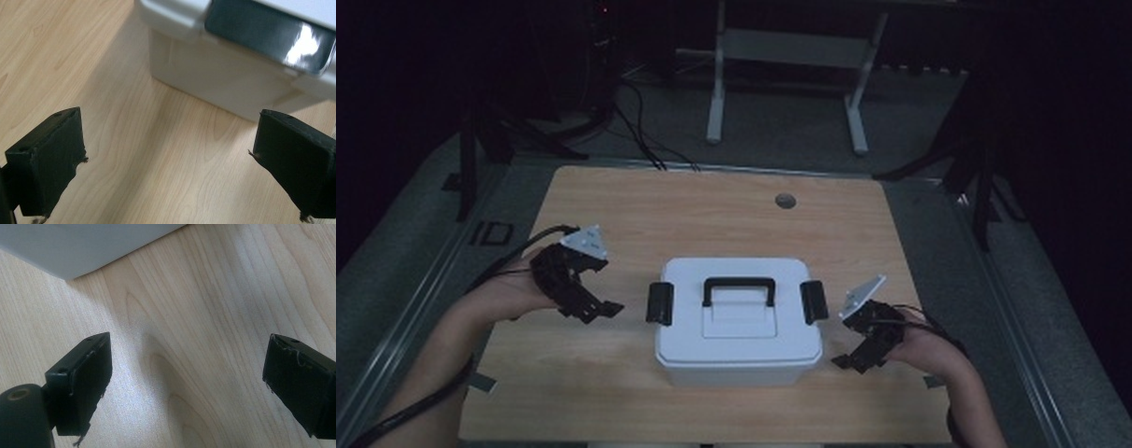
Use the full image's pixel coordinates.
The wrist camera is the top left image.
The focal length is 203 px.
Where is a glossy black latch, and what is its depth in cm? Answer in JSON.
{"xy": [274, 32], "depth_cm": 10.7}
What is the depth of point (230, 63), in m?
0.16
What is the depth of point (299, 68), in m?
0.10
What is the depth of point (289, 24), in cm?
10.7
